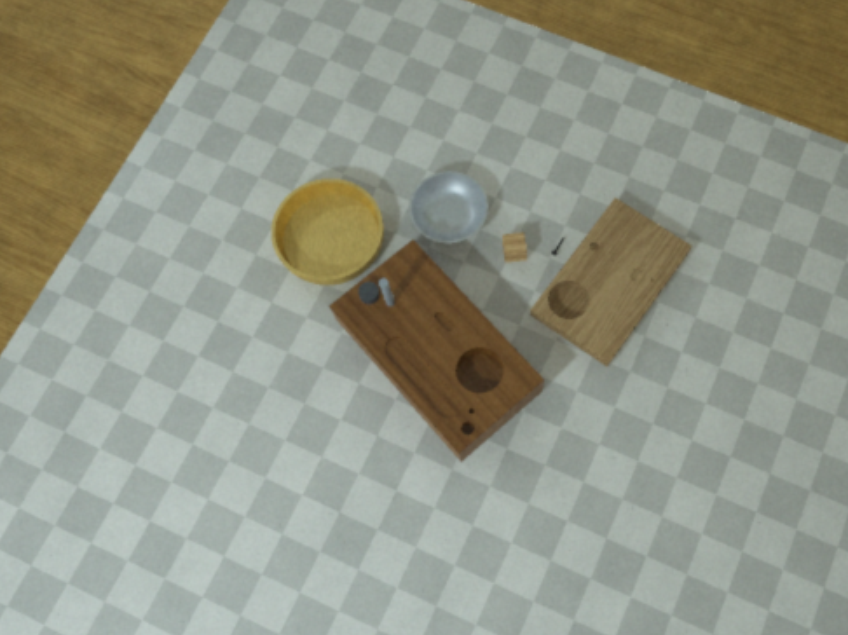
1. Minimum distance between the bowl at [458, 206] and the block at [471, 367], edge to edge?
0.02 m
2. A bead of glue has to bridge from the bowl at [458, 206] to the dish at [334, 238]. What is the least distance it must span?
0.03 m
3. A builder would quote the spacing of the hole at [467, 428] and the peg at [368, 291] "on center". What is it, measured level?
0.18 m
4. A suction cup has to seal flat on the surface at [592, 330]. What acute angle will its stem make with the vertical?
0 degrees
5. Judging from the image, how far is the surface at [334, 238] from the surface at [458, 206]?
0.15 m
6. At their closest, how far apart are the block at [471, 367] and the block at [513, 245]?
0.07 m
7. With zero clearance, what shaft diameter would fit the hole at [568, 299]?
0.05 m
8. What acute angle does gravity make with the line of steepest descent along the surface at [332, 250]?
90 degrees
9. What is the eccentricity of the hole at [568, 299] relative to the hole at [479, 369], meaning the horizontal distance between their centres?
0.13 m
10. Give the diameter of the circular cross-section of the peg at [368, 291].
0.02 m
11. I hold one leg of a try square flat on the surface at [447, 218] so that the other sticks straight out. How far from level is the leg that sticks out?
90 degrees
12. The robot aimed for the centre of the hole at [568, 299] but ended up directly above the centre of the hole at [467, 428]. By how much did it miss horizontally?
0.19 m
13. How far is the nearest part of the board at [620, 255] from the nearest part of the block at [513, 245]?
0.04 m
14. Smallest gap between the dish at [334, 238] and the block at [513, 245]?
0.14 m
